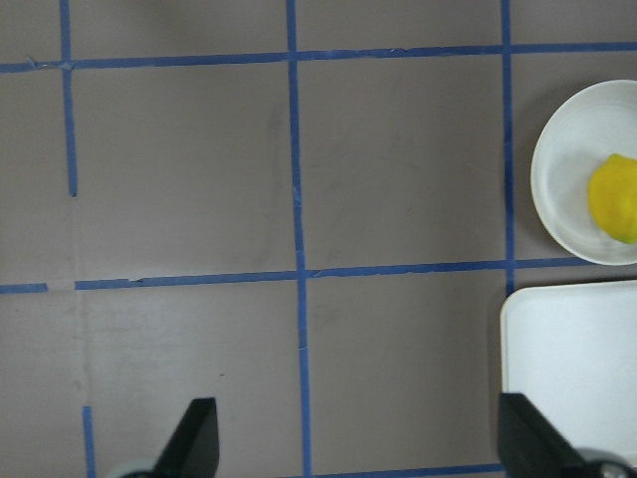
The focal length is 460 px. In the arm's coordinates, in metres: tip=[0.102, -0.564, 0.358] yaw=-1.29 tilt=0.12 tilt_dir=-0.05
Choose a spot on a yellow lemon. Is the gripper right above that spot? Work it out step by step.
Yellow lemon: pixel (614, 198)
Spot straight below the gripper: (320, 290)
Gap right in the image ≈ 0.302 m
Gap up in the image ≈ 0.092 m
Image right, in the arm's axes = (cos(yaw), sin(yaw)) = (cos(-1.29), sin(-1.29)) = (0.277, -0.961)
Image up, in the arm's axes = (-sin(yaw), cos(yaw)) = (0.961, 0.277)
Move = gap right × image right + gap up × image up = 0.302 × (0.277, -0.961) + 0.092 × (0.961, 0.277) = (0.172, -0.265) m
Target = tip + move = (0.102, -0.564) + (0.172, -0.265) = (0.274, -0.829) m
Length of the move = √(0.172² + (-0.265)²) = 0.316 m
Lined up (within 0.02 m)? 0.316 ≥ 0.02, so no
